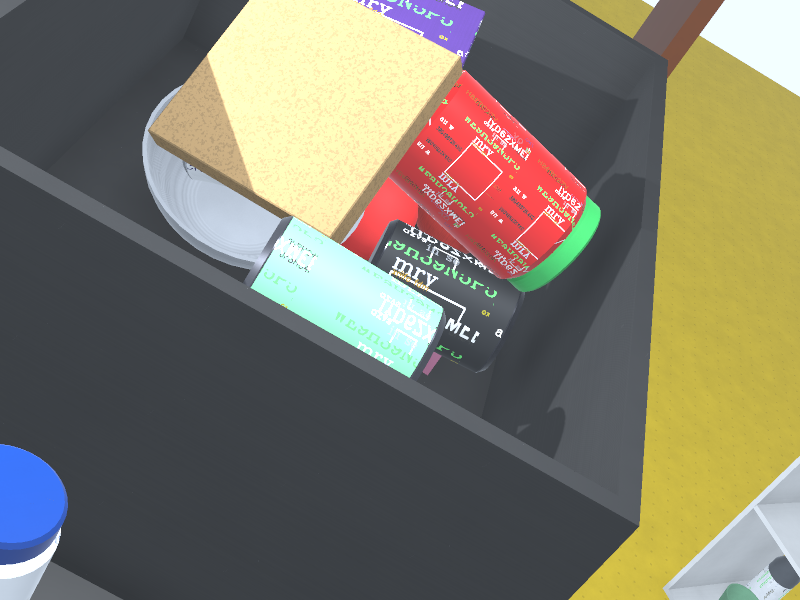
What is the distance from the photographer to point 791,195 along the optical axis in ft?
14.209

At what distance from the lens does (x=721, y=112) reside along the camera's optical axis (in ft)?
15.126

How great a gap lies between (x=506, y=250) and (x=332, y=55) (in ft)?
0.586

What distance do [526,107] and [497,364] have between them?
25.6 cm

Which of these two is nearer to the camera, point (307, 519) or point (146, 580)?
point (307, 519)

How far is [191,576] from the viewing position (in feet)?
2.108

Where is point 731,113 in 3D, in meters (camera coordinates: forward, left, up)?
(4.657, -1.278, 0.719)

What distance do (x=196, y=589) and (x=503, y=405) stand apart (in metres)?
0.310

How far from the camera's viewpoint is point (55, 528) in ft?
1.706

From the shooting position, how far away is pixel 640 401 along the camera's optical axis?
0.638 meters

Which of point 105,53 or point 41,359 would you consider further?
point 105,53

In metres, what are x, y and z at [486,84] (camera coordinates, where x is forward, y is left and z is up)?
(1.090, -0.078, 0.194)

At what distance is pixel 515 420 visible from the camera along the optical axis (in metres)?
0.827

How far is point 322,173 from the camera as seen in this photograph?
2.322 feet

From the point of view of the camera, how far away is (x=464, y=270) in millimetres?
854

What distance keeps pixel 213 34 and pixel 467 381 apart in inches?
16.46

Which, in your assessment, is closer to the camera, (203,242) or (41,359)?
(41,359)
